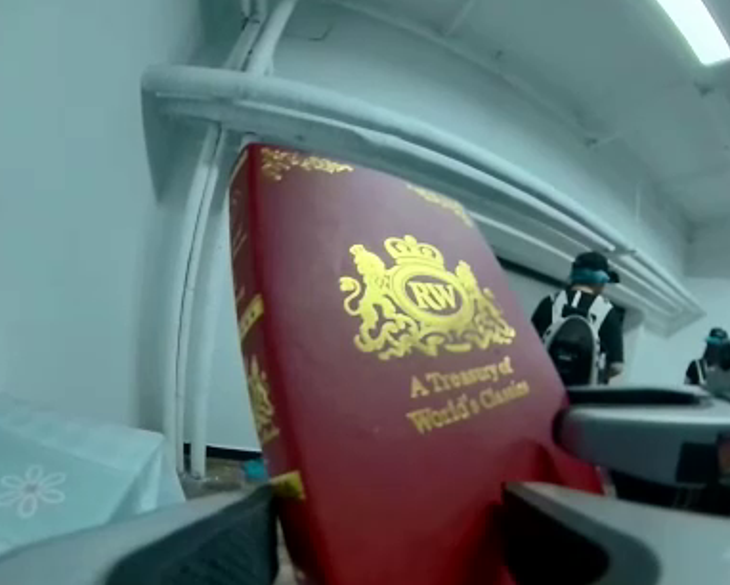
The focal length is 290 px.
Q: I need to know which is nearer the camera, the book at pixel x=388, y=492 or pixel x=279, y=98.
(A) the book at pixel x=388, y=492
(B) pixel x=279, y=98
A: (A) the book at pixel x=388, y=492
Q: Determine whether pixel x=623, y=251 or pixel x=474, y=165 is closer to the camera.
(A) pixel x=474, y=165
(B) pixel x=623, y=251
A: (A) pixel x=474, y=165
Q: which is deeper pixel x=128, y=222 or pixel x=272, y=423
(A) pixel x=272, y=423
(B) pixel x=128, y=222
A: (B) pixel x=128, y=222
Q: Is the distance from the camera to pixel x=343, y=528 greater than the distance to pixel x=222, y=450?
(A) Yes
(B) No
A: (B) No
Q: Pixel x=222, y=450 is how far from the book at pixel x=388, y=492?
(A) 5.1 m
(B) 2.1 m
(C) 3.3 m
A: (B) 2.1 m
Q: Between pixel x=272, y=423 and pixel x=623, y=251, how far is it?
(A) 3.2 m
(B) 4.9 m
A: (A) 3.2 m
